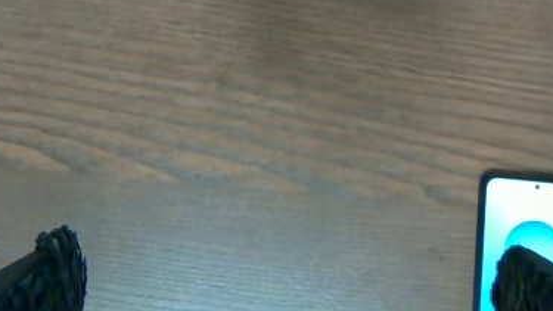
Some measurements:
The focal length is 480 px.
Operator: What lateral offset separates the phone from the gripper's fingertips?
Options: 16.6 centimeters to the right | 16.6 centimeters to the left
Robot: 16.6 centimeters to the right
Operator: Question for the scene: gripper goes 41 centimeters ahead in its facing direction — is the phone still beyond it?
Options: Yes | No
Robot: No
